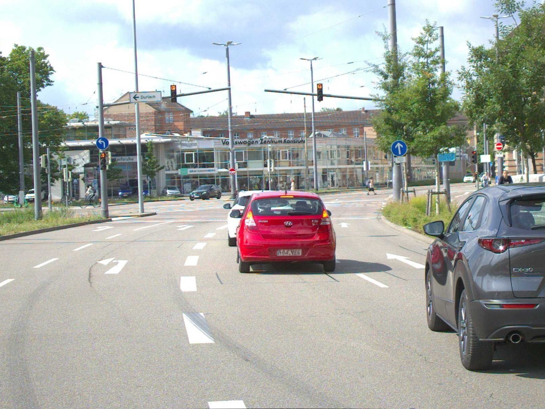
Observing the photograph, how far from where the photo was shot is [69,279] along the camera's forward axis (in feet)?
64.1

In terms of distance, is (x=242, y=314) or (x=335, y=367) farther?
(x=242, y=314)

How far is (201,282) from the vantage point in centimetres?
1889

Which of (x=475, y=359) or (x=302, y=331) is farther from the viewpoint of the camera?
(x=302, y=331)

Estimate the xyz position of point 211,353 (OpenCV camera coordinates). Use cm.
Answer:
(-57, 138, 1086)

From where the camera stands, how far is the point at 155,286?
18.1 meters

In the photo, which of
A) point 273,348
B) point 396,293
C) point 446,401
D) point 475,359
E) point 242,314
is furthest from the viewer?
point 396,293

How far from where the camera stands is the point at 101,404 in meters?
8.42

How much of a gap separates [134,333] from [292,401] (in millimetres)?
4328

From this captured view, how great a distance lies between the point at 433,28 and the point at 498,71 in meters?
12.1

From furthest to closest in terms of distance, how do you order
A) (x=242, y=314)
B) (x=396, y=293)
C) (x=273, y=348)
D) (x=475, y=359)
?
(x=396, y=293), (x=242, y=314), (x=273, y=348), (x=475, y=359)

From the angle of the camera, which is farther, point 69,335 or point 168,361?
point 69,335

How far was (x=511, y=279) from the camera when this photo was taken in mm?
8719

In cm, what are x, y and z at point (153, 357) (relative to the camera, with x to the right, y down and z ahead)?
(-108, 138, 1058)

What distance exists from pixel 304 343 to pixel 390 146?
117 feet

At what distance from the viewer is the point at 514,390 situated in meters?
8.76

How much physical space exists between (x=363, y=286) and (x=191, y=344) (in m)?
6.84

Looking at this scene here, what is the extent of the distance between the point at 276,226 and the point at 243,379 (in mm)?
10991

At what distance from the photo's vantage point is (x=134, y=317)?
13.8m

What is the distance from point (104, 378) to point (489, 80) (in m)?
15.8

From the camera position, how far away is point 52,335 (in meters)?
12.2

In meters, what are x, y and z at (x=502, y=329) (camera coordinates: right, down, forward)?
(1.73, 0.93, 8.76)

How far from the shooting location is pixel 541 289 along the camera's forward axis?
8.57 metres
